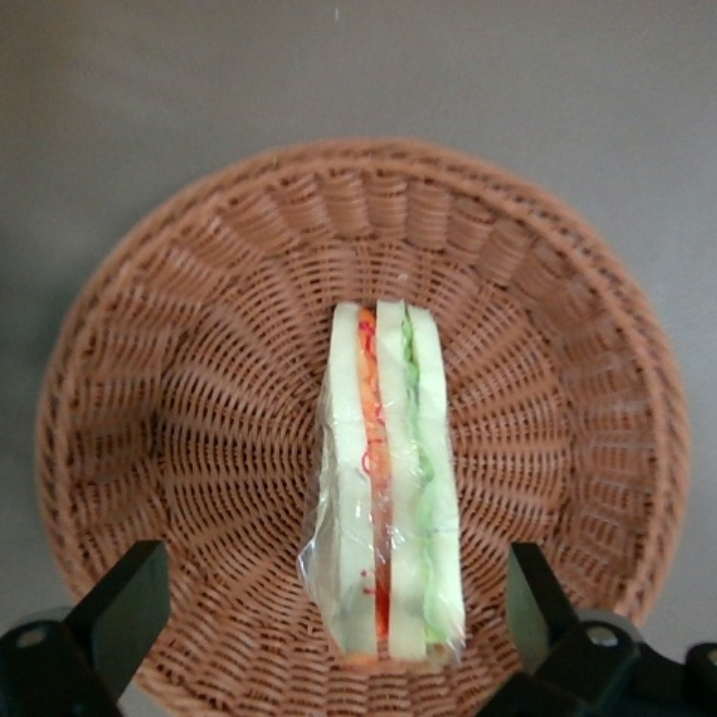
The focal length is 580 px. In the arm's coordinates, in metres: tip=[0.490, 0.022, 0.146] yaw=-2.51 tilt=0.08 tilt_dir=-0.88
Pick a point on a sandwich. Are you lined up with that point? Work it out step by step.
Sandwich: at (384, 477)
Going straight down, the gripper lands at: (352, 495)
Error right in the image ≈ 0.012 m
Error up in the image ≈ 0.005 m
Image right, in the arm's axes = (cos(yaw), sin(yaw)) = (cos(-2.51), sin(-2.51)) = (-0.807, -0.590)
Image up, in the arm's axes = (-sin(yaw), cos(yaw)) = (0.590, -0.807)
Move = error right × image right + error up × image up = 0.012 × (-0.807, -0.590) + 0.005 × (0.590, -0.807) = (-0.007, -0.011) m
Goal = tip + move = (0.490, 0.022) + (-0.007, -0.011) = (0.483, 0.011) m
Length of the move = √((-0.007)² + (-0.011)²) = 0.013 m
Lined up (within 0.02 m)? 0.013 < 0.02, so yes
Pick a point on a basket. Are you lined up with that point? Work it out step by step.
Basket: at (187, 372)
Going straight down, the gripper lands at: (352, 495)
Error right in the image ≈ -0.089 m
Error up in the image ≈ 0.039 m
Image right, in the arm's axes = (cos(yaw), sin(yaw)) = (cos(-2.51), sin(-2.51)) = (-0.807, -0.590)
Image up, in the arm's axes = (-sin(yaw), cos(yaw)) = (0.590, -0.807)
Move = error right × image right + error up × image up = -0.089 × (-0.807, -0.590) + 0.039 × (0.590, -0.807) = (0.095, 0.021) m
Goal = tip + move = (0.490, 0.022) + (0.095, 0.021) = (0.585, 0.043) m
Length of the move = √(0.095² + 0.021²) = 0.097 m
Lined up (within 0.02 m)? 0.097 ≥ 0.02, so no
